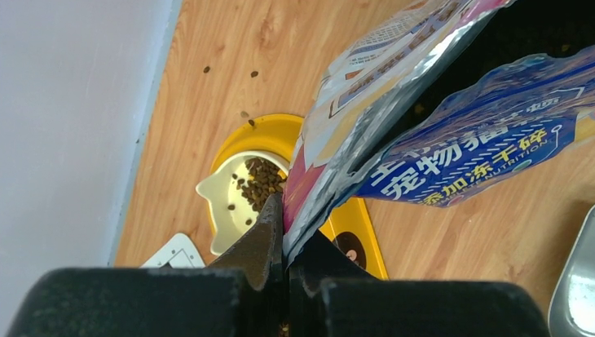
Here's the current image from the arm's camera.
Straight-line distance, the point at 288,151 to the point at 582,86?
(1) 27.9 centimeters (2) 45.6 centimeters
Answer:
1
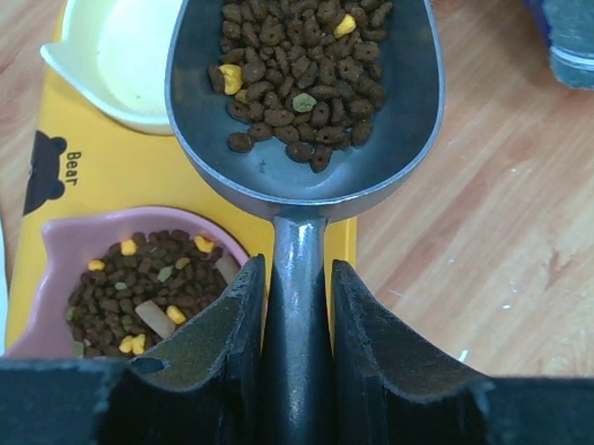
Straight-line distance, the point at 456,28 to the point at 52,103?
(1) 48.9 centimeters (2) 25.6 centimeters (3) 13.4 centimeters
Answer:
2
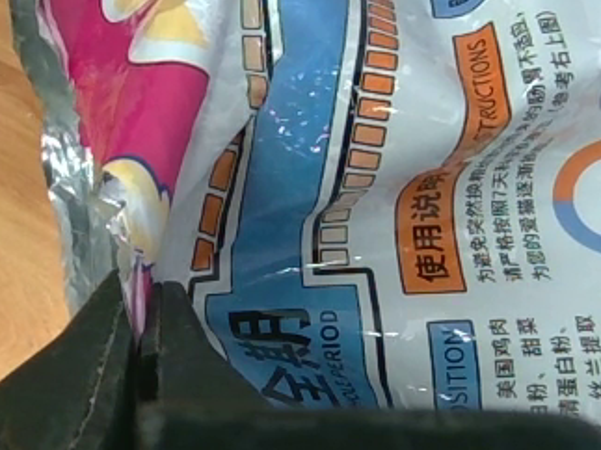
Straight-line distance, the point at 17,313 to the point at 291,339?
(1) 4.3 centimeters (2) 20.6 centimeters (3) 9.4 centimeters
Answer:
2
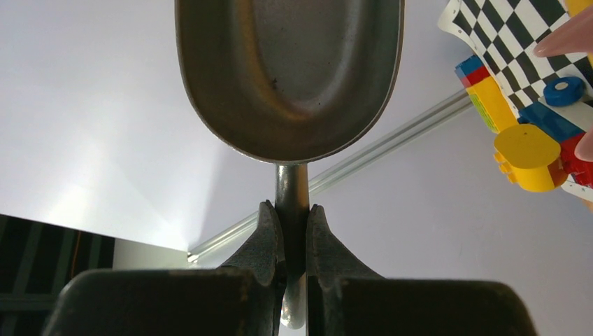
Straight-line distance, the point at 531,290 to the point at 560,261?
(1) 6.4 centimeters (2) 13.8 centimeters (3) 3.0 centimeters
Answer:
1
